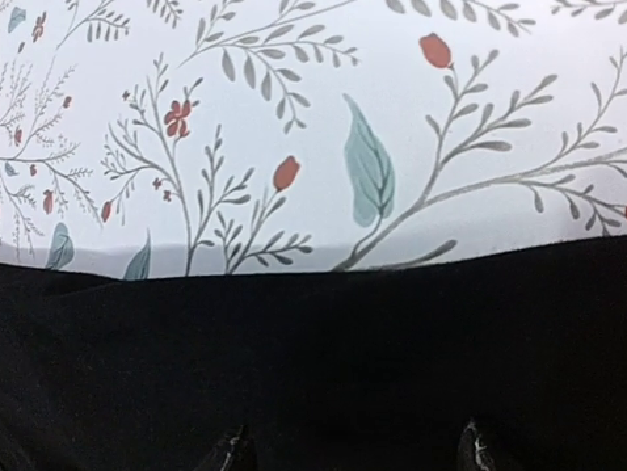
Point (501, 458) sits 71 millimeters from the camera.
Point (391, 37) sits 102 millimeters from the camera.
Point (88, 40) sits 168 millimeters from the camera.
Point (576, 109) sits 82 millimeters from the camera.
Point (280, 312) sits 115 millimeters from the camera.
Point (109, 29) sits 160 millimeters from the camera.
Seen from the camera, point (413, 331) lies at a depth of 98 millimeters.
